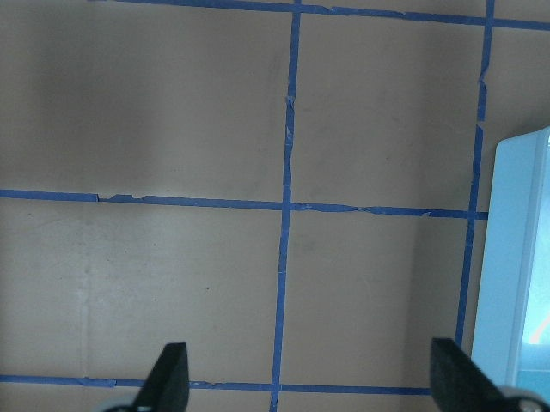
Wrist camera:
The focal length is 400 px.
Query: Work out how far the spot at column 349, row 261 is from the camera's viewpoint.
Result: 20.2in
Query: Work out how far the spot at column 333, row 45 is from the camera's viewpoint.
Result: 19.1in
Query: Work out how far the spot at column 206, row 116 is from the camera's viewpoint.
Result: 19.2in
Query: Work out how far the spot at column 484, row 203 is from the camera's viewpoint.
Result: 20.1in
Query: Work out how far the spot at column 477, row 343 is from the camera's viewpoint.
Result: 20.3in
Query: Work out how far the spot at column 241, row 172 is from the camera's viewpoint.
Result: 19.6in
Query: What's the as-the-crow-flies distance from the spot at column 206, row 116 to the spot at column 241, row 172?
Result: 3.2in
